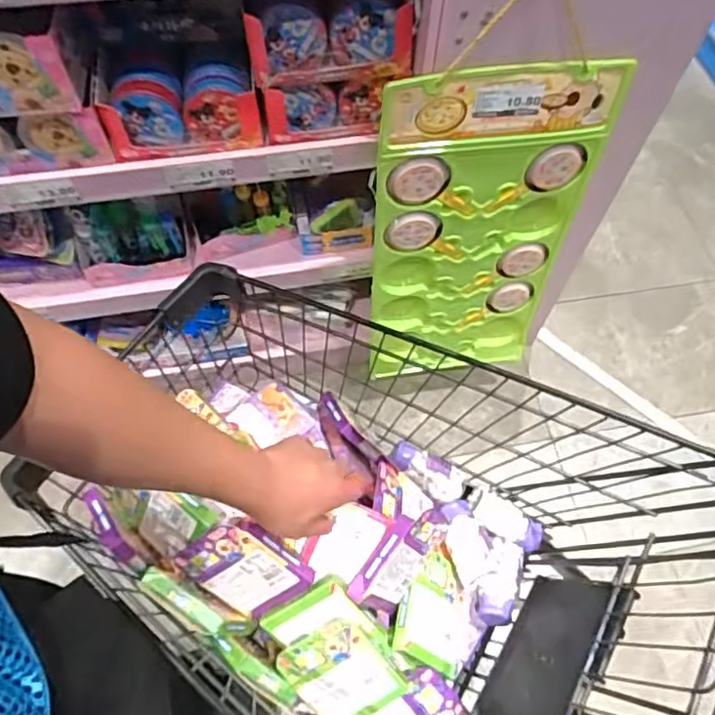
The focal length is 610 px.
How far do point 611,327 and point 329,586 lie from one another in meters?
1.036

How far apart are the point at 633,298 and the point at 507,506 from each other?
0.856 meters

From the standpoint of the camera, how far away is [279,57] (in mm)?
731

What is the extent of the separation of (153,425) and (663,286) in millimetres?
1383

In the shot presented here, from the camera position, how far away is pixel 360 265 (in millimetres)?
1062

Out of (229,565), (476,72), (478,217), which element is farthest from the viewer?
(478,217)

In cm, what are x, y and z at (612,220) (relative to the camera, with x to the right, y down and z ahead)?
(64.3, -34.6, 150.2)

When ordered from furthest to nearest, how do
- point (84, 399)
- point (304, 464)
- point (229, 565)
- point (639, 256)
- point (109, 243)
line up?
1. point (639, 256)
2. point (109, 243)
3. point (229, 565)
4. point (304, 464)
5. point (84, 399)

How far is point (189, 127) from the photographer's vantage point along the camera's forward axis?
2.595 feet

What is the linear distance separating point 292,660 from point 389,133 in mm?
622

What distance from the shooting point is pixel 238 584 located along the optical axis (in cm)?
64.8

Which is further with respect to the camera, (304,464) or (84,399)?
(304,464)

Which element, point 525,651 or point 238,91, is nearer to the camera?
point 525,651

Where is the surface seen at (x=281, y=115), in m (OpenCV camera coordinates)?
(-0.098, -0.315, 0.788)

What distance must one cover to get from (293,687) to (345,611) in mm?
98

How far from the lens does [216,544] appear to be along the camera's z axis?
0.618 metres

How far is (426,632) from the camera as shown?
69.2 centimetres

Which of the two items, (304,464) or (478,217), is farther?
(478,217)

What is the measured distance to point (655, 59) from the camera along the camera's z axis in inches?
29.57

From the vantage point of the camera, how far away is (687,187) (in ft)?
5.165

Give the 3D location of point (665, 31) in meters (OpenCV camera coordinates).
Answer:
(0.371, -0.393, 0.715)

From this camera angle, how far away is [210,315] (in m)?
1.148

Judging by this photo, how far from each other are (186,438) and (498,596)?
0.476 m
